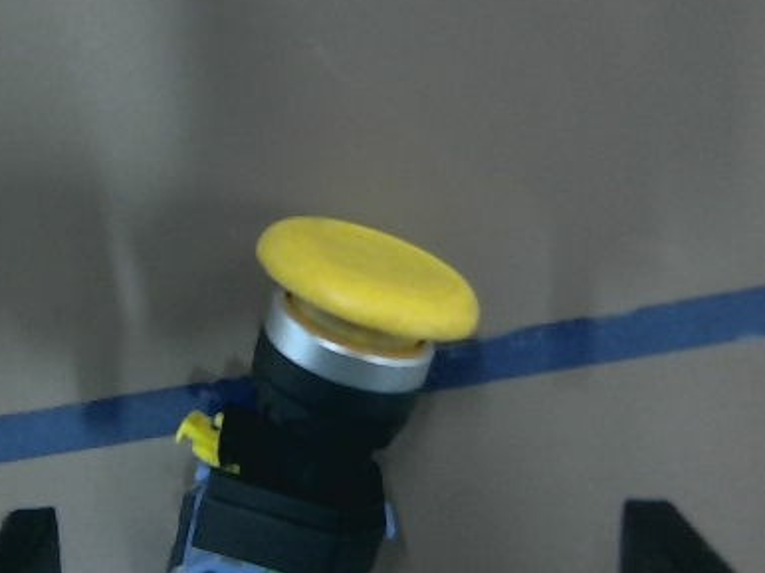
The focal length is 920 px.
The distance between the camera and the yellow cap @ (371, 280) comes out to 14.6 cm.
Centering the tool tip on the yellow cap @ (371, 280) calls for a sideways translation of 0.5 cm to the right.
According to the wrist camera, the yellow cap @ (371, 280) sits relative to the claw's center line at 4.5 cm up.
